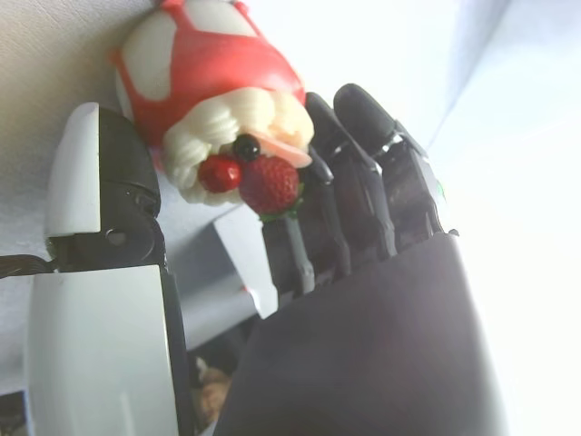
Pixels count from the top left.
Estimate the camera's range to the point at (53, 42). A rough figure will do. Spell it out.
nine centimetres
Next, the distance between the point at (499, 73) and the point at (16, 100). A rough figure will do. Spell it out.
thirty-one centimetres
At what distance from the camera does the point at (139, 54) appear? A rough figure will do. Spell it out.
nine centimetres
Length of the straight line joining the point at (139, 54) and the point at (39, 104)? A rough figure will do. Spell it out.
four centimetres
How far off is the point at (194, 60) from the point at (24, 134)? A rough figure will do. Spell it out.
seven centimetres
